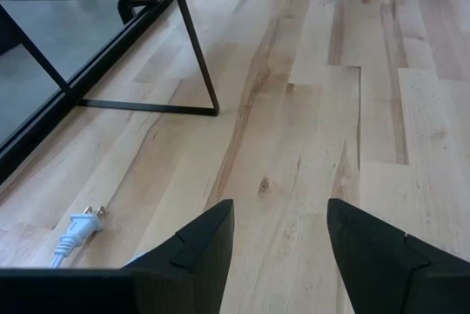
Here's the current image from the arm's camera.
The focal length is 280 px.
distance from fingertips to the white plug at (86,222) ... 19.9 centimetres
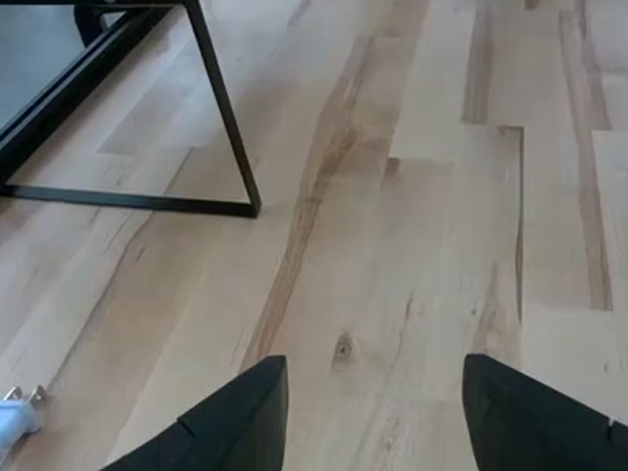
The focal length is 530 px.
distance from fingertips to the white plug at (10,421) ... 20.1 centimetres
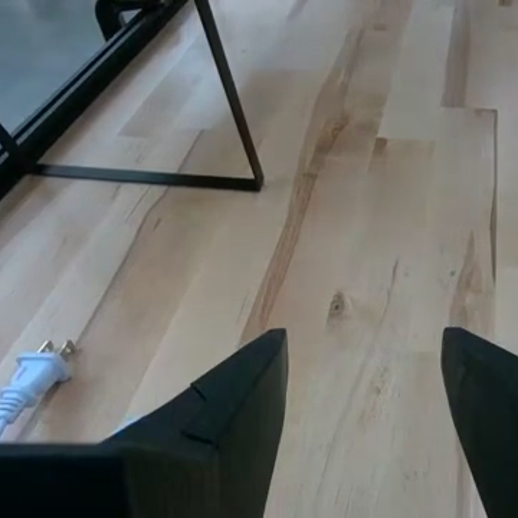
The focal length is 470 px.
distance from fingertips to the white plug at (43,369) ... 19.9 centimetres
